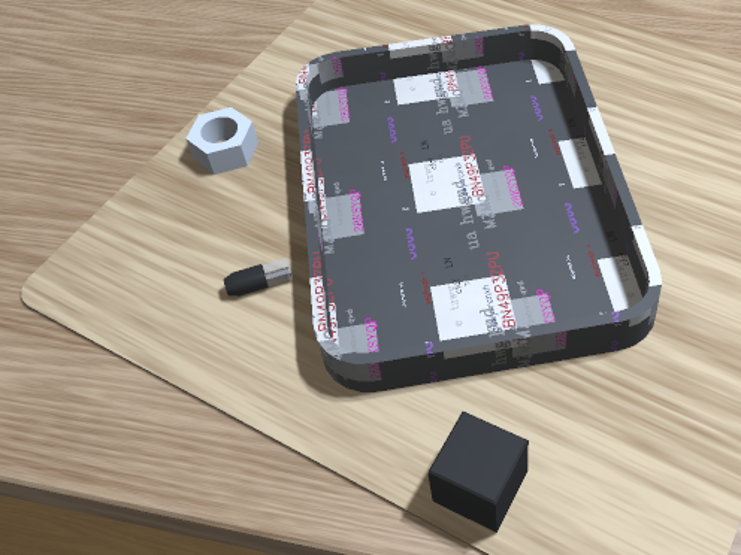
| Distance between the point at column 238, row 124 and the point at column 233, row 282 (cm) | 13 centimeters |
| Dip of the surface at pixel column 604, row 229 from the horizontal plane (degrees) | 0° |
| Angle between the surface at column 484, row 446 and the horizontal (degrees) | 0° |
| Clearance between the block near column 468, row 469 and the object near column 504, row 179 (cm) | 4 centimeters |
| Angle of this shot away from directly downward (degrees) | 37° |
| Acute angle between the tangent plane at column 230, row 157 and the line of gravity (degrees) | 0° |
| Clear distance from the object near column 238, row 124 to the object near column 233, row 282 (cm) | 9 centimeters |
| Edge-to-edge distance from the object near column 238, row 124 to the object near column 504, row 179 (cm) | 3 centimeters |
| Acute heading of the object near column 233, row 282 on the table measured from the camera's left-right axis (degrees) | 16° |
